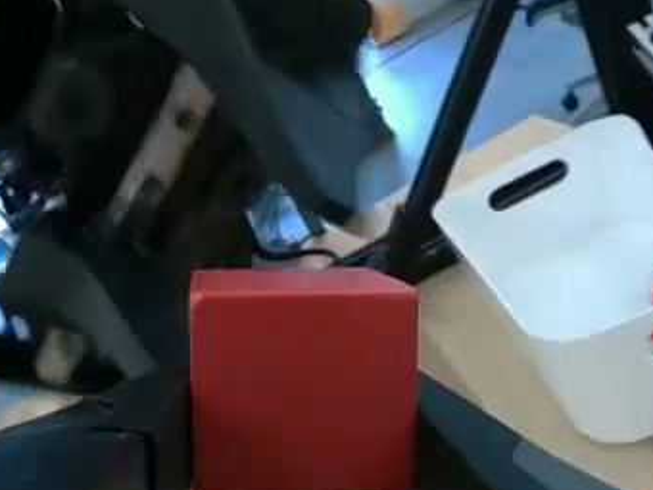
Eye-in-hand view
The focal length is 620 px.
The red cube block seen at [302, 381] is how far from the camera? (in cm) Answer in a sentence.
The red cube block seen at [302, 381] sits about 8.7 centimeters away.
How far apart are the red cube block seen at [302, 381] and the white tray seen at [605, 300] in real space, point to point? (in cm) Tell me briefly.
~39.1 centimeters
Which is nearer in depth, the white tray seen at [605, 300] or point [77, 423]? Answer in a sentence.
Point [77, 423] is closest.
Distance of point [16, 329] from the lens? (in cm) Tell me briefly.
17.1 centimeters from the camera.
How far away from the viewer does point [277, 135] sit? (in cm) Tell me briefly.
About 11.4 centimeters from the camera.
Taking depth into account, what's the distance between point [290, 114] and point [325, 450]? (in cm) Tell me briefly.
Looks like 6.1 centimeters.
